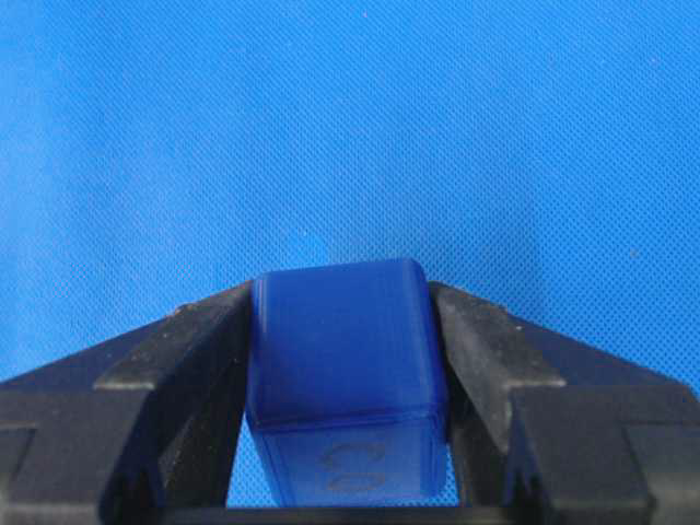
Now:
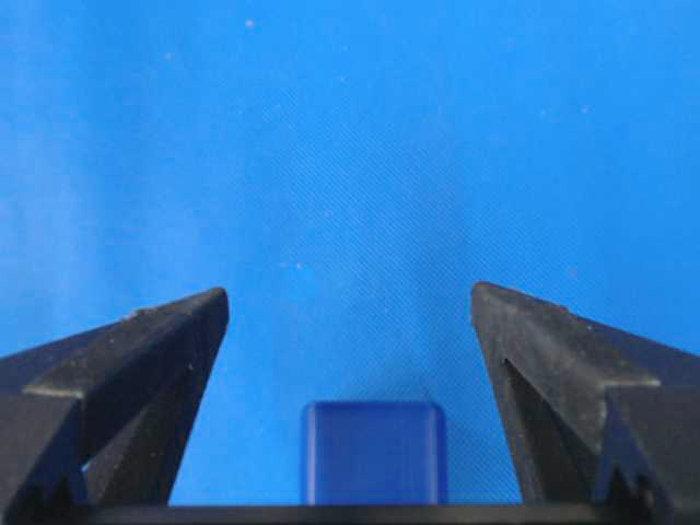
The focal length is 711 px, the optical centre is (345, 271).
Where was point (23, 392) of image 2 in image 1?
on the gripper
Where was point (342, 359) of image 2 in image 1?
hidden
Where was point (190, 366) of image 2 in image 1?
on the gripper
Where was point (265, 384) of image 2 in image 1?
hidden
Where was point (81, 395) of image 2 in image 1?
on the gripper
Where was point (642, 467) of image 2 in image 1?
on the gripper
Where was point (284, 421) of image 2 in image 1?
hidden
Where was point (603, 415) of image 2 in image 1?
on the gripper
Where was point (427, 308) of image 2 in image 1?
hidden
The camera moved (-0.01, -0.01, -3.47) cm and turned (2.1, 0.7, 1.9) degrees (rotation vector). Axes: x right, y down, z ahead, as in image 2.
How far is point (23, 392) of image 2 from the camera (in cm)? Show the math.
Match in image 1: it moves with the camera, so can't triangulate
Estimated depth ≈ 8.8 cm
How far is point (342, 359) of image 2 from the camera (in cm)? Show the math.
Match in image 1: hidden, so can't triangulate
Estimated depth ≈ 22.9 cm
